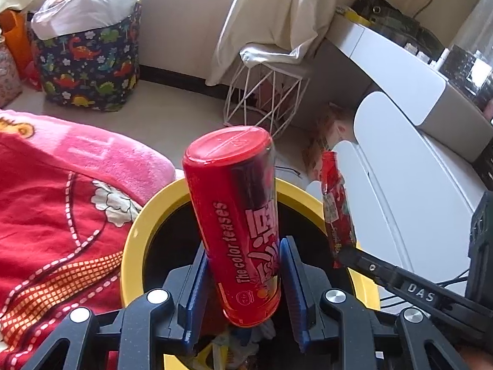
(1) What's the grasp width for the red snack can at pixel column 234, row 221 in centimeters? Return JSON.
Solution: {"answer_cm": 2.9}
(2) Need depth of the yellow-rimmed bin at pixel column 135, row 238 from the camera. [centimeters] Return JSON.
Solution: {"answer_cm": 20.5}
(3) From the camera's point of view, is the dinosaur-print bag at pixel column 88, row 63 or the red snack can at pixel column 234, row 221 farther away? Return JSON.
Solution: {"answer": "dinosaur-print bag"}
